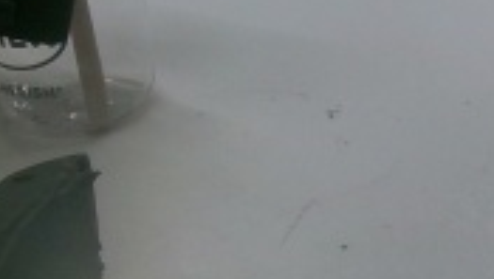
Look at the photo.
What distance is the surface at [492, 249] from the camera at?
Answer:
19.2 cm.
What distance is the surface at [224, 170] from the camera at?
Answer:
24.2 cm.
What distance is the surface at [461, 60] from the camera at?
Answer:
30.9 cm.
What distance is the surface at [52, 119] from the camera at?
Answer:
26.8 cm.
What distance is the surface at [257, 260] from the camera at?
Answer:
19.8 cm.
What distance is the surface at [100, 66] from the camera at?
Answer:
25.8 cm.
